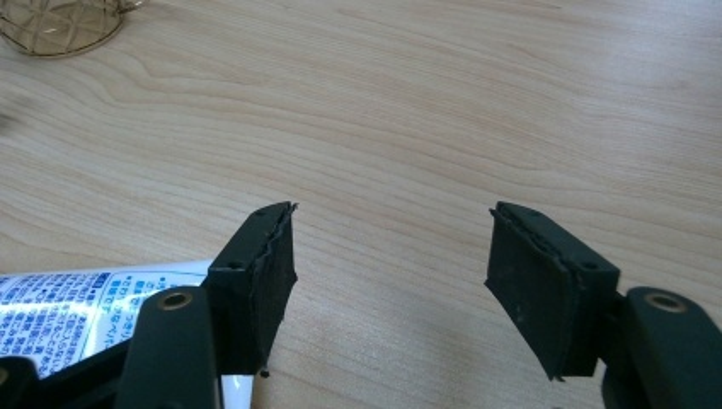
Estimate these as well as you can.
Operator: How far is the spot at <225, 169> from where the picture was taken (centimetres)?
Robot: roughly 17.5 cm
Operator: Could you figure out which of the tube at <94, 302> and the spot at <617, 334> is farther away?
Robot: the tube at <94, 302>
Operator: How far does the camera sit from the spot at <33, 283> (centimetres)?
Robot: roughly 11.5 cm
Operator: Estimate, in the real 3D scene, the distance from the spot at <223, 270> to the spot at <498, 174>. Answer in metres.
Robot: roughly 0.137 m
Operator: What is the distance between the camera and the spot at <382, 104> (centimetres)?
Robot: roughly 19.8 cm
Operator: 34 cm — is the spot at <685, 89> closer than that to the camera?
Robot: yes
